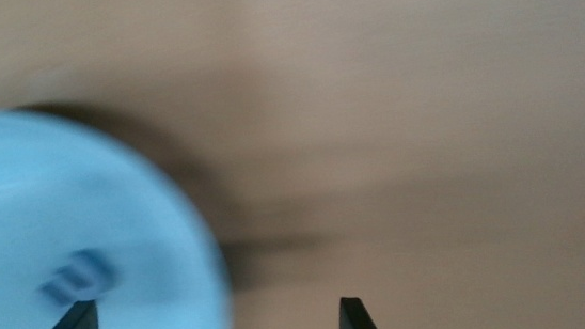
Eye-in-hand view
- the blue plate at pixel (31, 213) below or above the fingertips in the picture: Above.
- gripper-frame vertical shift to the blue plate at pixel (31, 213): Up 27 millimetres.
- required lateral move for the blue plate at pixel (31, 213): Left.
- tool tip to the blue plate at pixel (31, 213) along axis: 45 millimetres.
